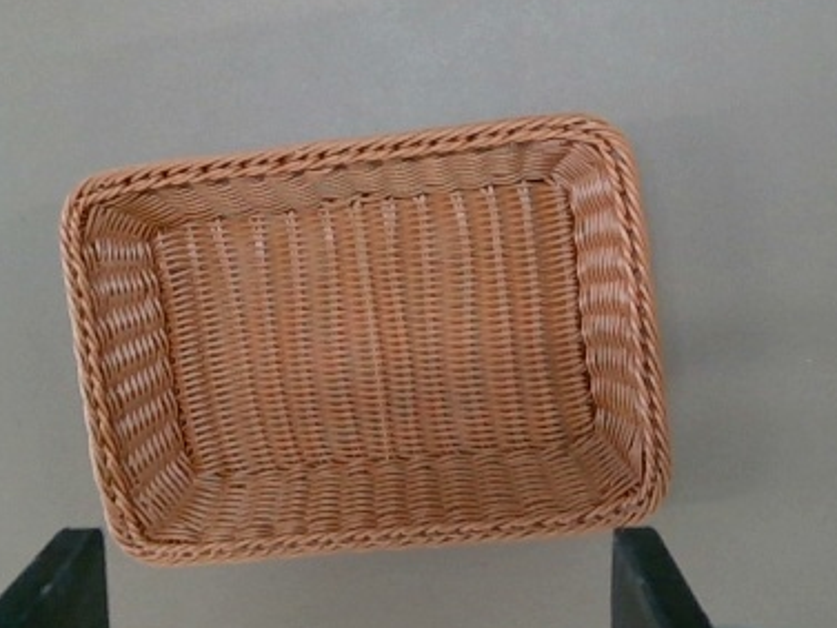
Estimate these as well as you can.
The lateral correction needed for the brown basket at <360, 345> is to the left.
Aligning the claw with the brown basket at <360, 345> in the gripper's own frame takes 1.0 inches to the left and 2.0 inches down.
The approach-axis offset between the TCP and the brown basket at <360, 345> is 15.2 inches.
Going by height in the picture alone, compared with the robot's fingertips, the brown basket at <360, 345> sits higher.
